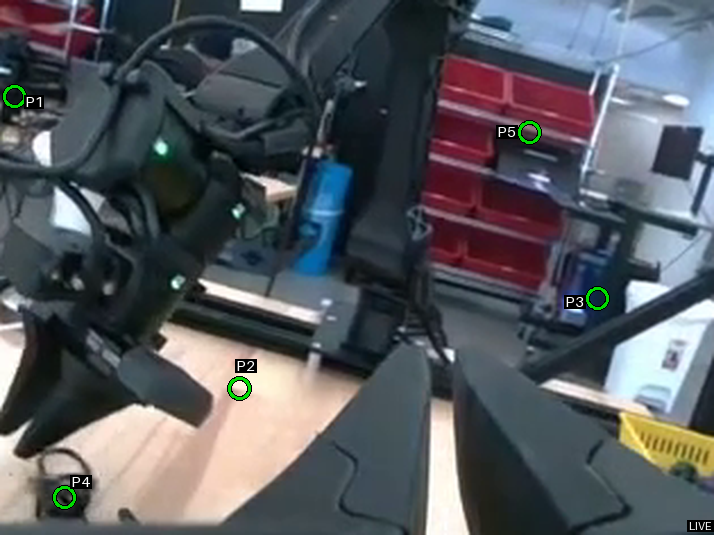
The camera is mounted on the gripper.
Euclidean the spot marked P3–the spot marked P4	3.5 meters
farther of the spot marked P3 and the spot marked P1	the spot marked P3
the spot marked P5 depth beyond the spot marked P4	3.5 meters
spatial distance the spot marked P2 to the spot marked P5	3.5 meters
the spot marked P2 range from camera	0.7 meters
